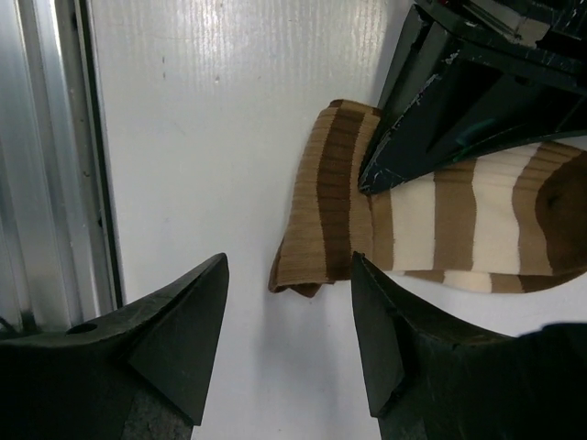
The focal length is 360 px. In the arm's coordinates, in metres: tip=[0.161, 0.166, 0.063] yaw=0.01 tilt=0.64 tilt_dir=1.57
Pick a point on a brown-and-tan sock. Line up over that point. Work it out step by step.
Brown-and-tan sock: at (493, 222)
Spot straight below the gripper: (289, 248)
Error right in the image ≈ 0.112 m
Error up in the image ≈ 0.003 m
Image right, in the arm's axes = (cos(yaw), sin(yaw)) = (cos(0.01), sin(0.01)) = (1.000, 0.010)
Image up, in the arm's axes = (-sin(yaw), cos(yaw)) = (-0.010, 1.000)
Move = error right × image right + error up × image up = 0.112 × (1.000, 0.010) + 0.003 × (-0.010, 1.000) = (0.112, 0.004) m
New position = tip + move = (0.161, 0.166) + (0.112, 0.004) = (0.273, 0.170) m
Distance to move = √(0.112² + 0.004²) = 0.112 m
Lined up to begin with (within 0.02 m)? 0.112 ≥ 0.02, so no
